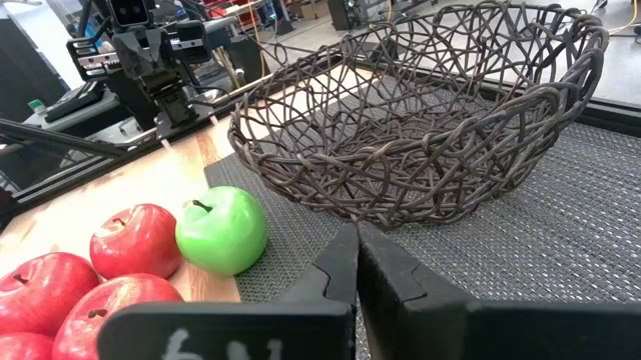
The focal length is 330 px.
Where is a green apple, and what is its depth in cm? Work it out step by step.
Pixel: (221, 226)
Endpoints: (201, 267), (247, 193)
Size in pixels = √((247 − 201)² + (267 − 193)²) = 87 px
Real size ≈ 7.3 cm
Depth = focal length × real size / size in pixels = 330 × 7.3 / 87 = 27.7 cm
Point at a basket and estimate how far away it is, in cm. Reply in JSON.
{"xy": [402, 126], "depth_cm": 39.7}
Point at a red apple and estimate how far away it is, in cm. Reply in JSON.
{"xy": [43, 288], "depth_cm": 26.9}
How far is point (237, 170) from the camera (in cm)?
44.7
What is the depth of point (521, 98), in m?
0.190
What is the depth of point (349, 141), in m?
0.405
